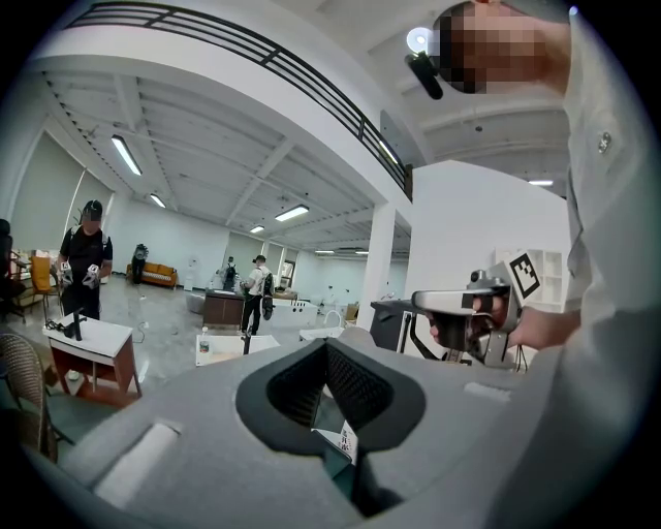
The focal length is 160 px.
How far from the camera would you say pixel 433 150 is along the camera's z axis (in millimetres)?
3841

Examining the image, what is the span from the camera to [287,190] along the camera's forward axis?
253.1cm

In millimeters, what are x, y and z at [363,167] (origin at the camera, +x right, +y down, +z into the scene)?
(412, -1123, 1664)

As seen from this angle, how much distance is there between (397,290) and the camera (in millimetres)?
5106

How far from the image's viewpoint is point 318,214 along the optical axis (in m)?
3.624

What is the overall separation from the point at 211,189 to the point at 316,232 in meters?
3.031

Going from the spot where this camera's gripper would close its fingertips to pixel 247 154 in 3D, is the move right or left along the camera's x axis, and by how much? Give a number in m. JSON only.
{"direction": "left", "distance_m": 1.145}

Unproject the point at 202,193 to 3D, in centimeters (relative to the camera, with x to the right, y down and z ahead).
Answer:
(-300.6, -164.8, 296.9)

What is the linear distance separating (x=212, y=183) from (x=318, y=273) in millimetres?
3891

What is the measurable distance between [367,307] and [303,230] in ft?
10.026

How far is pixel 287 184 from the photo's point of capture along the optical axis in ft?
8.203

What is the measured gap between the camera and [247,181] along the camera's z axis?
8.117ft

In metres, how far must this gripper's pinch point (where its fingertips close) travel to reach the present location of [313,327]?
4.653

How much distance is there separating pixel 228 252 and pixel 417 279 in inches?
205.57

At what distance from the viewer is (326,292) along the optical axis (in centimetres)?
524.1

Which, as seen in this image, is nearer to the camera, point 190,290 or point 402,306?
point 402,306

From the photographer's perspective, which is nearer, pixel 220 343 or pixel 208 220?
pixel 220 343

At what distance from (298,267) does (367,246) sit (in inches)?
89.45

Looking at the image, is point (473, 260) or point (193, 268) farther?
point (193, 268)

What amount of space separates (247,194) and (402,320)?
3195 mm

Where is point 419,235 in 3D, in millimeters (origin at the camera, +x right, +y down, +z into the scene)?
(1679, -501, 2601)

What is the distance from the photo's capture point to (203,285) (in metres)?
4.458

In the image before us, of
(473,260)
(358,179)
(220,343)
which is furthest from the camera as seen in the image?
(473,260)

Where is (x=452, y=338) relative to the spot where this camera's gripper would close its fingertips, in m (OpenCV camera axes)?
(0.158, 0.048, 0.053)

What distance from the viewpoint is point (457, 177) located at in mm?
2224

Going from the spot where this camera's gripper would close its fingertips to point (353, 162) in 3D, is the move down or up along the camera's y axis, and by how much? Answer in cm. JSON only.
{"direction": "up", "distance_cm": 115.9}

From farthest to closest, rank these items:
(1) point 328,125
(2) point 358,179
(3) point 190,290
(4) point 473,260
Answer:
(3) point 190,290 > (4) point 473,260 > (2) point 358,179 > (1) point 328,125
